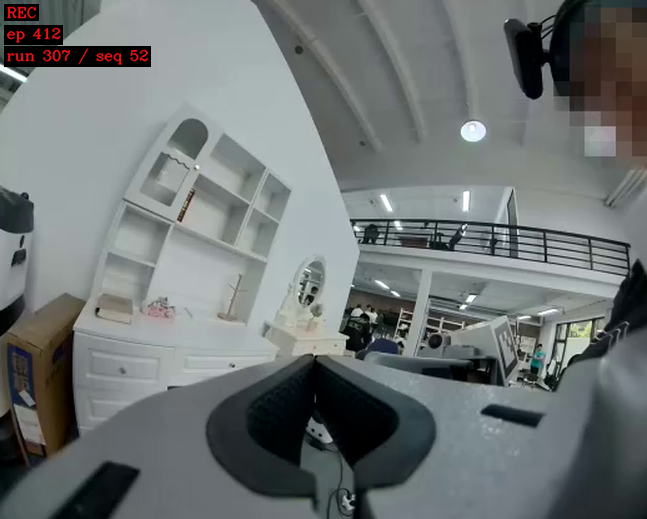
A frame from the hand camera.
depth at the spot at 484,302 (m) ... 4.80
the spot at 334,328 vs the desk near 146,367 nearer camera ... desk near 146,367
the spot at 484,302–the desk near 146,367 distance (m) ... 7.13
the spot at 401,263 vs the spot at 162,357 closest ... spot at 162,357
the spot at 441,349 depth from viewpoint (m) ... 0.18
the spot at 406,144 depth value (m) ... 4.70
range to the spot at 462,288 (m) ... 4.79
